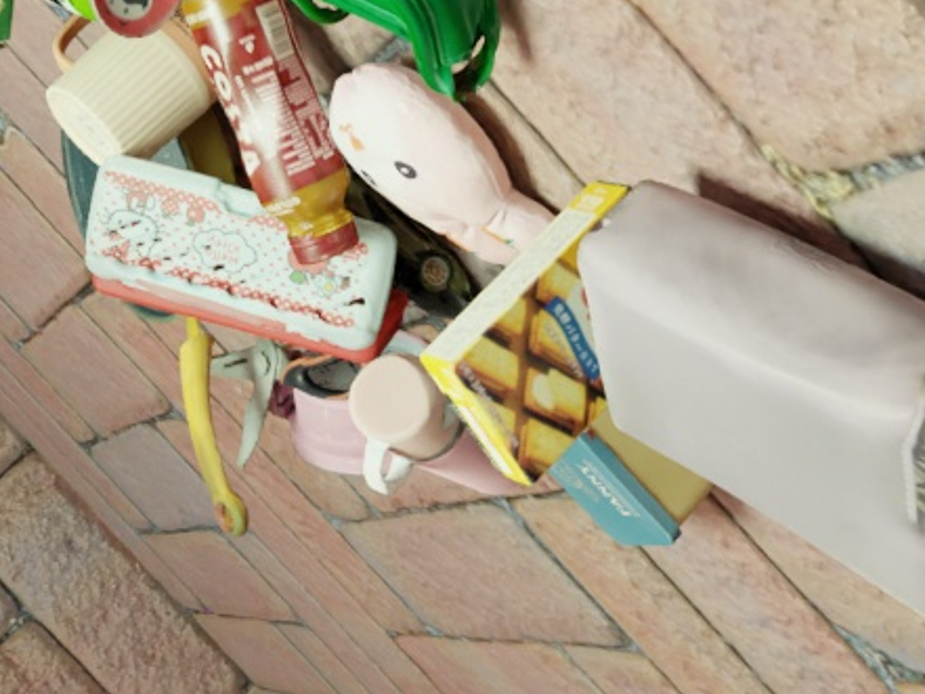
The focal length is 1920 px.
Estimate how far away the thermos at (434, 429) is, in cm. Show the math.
Edge pixels: (385, 354), (504, 495)
Physical span across the view ≈ 11.9 cm
Span in pixels = √((504 − 385)² + (495 − 354)²) = 185 px
Depth = focal length × physical span ÷ span in pixels = 1920 × 11.9 ÷ 185 = 123.5 cm
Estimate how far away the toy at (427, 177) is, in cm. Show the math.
Edge pixels: (341, 76), (519, 254)
Physical span across the view ≈ 14.2 cm
Span in pixels = √((519 − 341)² + (254 − 76)²) = 252 px
Depth = focal length × physical span ÷ span in pixels = 1920 × 14.2 ÷ 252 = 108.2 cm
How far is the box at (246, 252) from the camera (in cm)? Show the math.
Edge pixels: (89, 218), (406, 303)
Physical span across the view ≈ 20.7 cm
Span in pixels = √((406 − 89)² + (303 − 218)²) = 328 px
Depth = focal length × physical span ÷ span in pixels = 1920 × 20.7 ÷ 328 = 121.2 cm
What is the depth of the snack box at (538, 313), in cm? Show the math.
Edge pixels: (434, 383), (629, 189)
Physical span across the view ≈ 14.2 cm
Span in pixels = √((629 − 434)² + (383 − 189)²) = 275 px
Depth = focal length × physical span ÷ span in pixels = 1920 × 14.2 ÷ 275 = 99.1 cm
